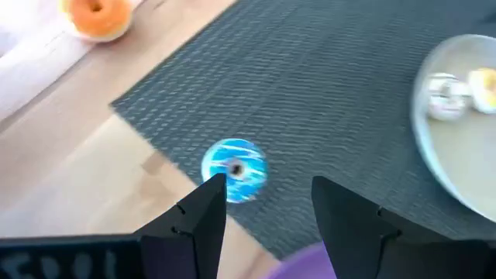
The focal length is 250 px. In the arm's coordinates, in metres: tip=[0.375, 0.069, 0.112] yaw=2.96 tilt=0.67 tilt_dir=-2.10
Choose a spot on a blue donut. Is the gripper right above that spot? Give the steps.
Blue donut: at (234, 170)
Going straight down, the gripper lands at: (234, 197)
Offset right in the picture ≈ 0.000 m
Offset up in the picture ≈ 0.021 m
Picture right, in the arm's axes = (cos(yaw), sin(yaw)) = (cos(2.96), sin(2.96)) = (-0.984, 0.181)
Picture up, in the arm's axes = (-sin(yaw), cos(yaw)) = (-0.181, -0.984)
Move = offset right × picture right + offset up × picture up = 0.000 × (-0.984, 0.181) + 0.021 × (-0.181, -0.984) = (-0.004, -0.021) m
Goal = tip + move = (0.375, 0.069) + (-0.004, -0.021) = (0.371, 0.048) m
Length of the move = √((-0.004)² + (-0.021)²) = 0.021 m
Lined up (within 0.02 m)? 0.021 ≥ 0.02, so no
